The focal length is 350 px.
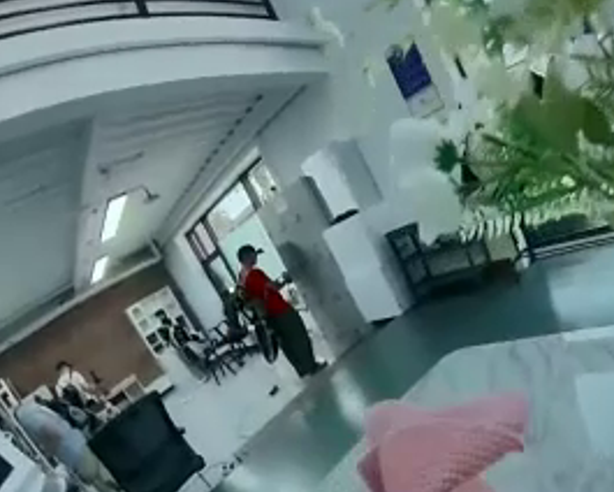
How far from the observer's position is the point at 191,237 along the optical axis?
6023mm

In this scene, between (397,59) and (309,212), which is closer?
(397,59)

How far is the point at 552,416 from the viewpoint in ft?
0.68

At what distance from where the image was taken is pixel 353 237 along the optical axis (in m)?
3.04

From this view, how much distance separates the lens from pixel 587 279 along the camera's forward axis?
5.638ft

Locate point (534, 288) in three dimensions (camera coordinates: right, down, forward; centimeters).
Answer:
(153.7, 23.9, 202.6)

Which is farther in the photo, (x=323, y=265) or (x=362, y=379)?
(x=323, y=265)

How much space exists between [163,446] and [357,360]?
1483 millimetres

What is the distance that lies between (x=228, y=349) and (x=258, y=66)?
413.4 cm

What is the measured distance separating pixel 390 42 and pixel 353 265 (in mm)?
1904

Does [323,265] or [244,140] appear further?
[244,140]

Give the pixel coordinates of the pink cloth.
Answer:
[429,442]

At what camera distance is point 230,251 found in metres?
5.78

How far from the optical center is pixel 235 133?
4.34 metres

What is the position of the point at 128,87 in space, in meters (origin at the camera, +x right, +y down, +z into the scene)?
(-1.102, -0.977, 2.123)

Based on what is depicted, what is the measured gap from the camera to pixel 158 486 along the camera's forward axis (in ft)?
5.43

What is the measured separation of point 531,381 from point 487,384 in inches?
1.96

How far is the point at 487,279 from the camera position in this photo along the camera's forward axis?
260.1 cm
